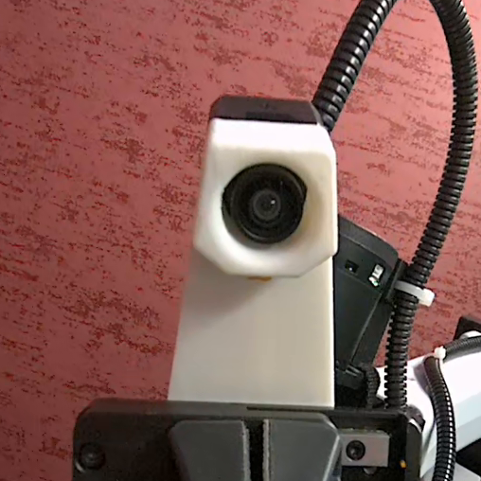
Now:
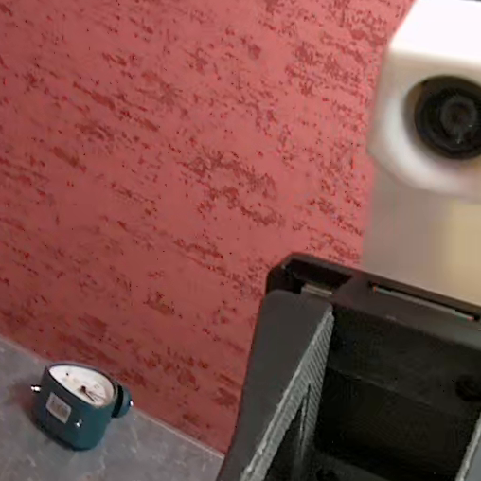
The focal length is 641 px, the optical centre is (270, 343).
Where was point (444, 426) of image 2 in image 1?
moved
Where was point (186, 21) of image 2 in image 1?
[53, 177]
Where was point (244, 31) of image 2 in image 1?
[110, 181]
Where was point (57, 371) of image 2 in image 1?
out of view
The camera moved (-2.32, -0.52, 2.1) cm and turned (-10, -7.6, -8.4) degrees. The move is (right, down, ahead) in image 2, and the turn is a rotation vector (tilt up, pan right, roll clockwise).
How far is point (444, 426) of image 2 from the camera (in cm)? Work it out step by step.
Match in image 1: it moved, so can't triangulate
Depth ≈ 18.1 cm
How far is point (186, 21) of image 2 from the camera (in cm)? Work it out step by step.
Match in image 1: (53, 177)
Lens distortion: small, but non-square pixels can throw off triangulation
Depth ≈ 71.3 cm
